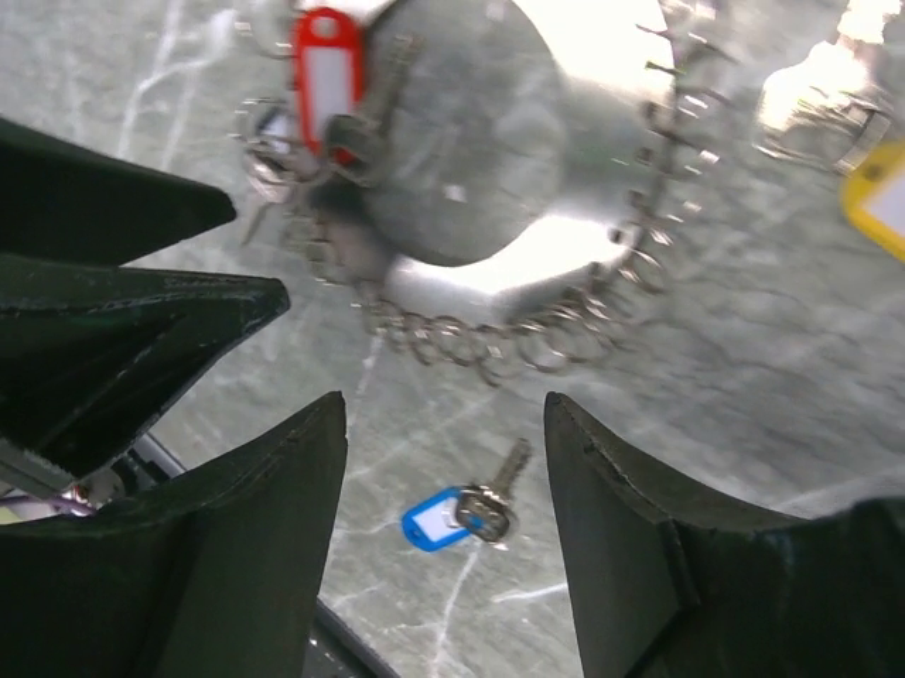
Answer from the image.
Using screen coordinates where y increases downward, is the dy needed to move a cursor from the thin silvery key near (357, 141) to the blue-tagged key near (431, 528) negative or positive? Positive.
Splitting the picture with one vertical line so the thin silvery key near (357, 141) and the yellow-tagged key near (874, 187) land on different sides, which side gets the yellow-tagged key near (874, 187): left or right? Right.
Were the blue-tagged key near (431, 528) and the yellow-tagged key near (874, 187) swapped, would the camera then see the blue-tagged key near (431, 528) to the left or right of the yellow-tagged key near (874, 187)? Right.
